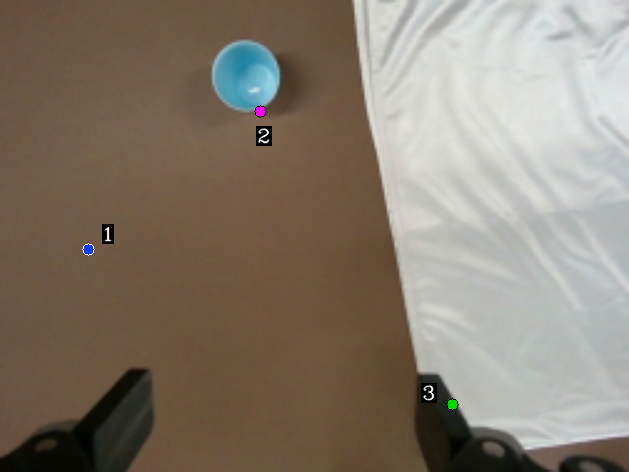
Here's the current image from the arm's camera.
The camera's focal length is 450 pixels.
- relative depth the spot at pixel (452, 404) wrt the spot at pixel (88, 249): -50 cm
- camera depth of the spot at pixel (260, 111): 59 cm
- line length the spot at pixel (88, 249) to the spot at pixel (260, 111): 31 cm
